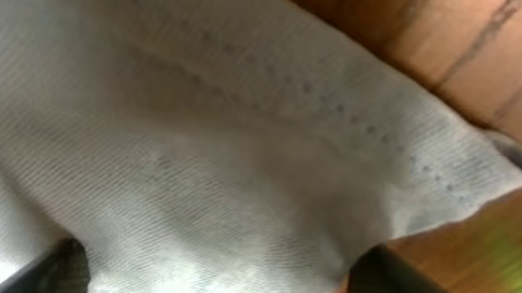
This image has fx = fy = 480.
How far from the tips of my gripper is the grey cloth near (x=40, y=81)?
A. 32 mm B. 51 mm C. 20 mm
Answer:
B
